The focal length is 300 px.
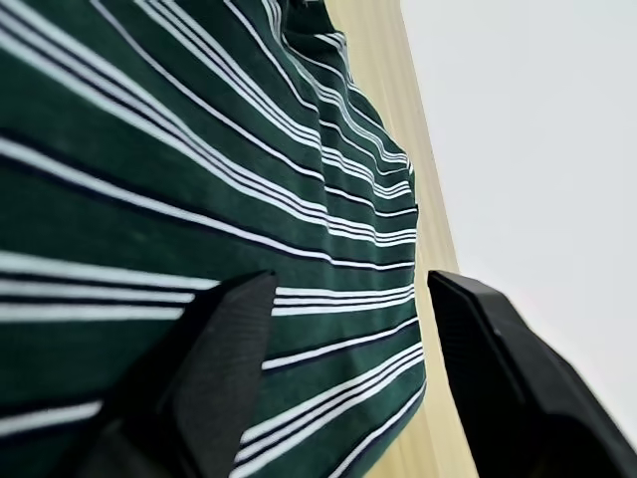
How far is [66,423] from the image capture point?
64mm

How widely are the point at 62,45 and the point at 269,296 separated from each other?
8.5 cm

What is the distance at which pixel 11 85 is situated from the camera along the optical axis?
6.1 cm

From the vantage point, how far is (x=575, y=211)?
1.678 feet

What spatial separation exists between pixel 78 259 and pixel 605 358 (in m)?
0.719

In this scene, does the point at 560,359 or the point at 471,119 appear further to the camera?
the point at 471,119

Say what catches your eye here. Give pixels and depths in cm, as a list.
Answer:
- cloth (148, 149): 8.9 cm

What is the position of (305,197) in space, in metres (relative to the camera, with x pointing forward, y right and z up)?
(0.158, -0.009, 0.031)

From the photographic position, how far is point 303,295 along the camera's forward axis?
150 mm

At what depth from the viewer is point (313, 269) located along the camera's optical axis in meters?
0.162

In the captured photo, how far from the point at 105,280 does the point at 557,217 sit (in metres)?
0.646

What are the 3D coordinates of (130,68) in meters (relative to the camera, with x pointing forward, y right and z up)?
(0.085, -0.054, 0.053)

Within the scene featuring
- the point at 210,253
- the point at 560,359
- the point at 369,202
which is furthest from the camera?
the point at 369,202

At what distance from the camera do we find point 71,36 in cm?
7.1

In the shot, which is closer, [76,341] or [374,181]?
[76,341]

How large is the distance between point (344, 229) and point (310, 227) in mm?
52

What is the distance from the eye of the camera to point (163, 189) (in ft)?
0.300

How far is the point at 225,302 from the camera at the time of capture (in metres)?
0.081
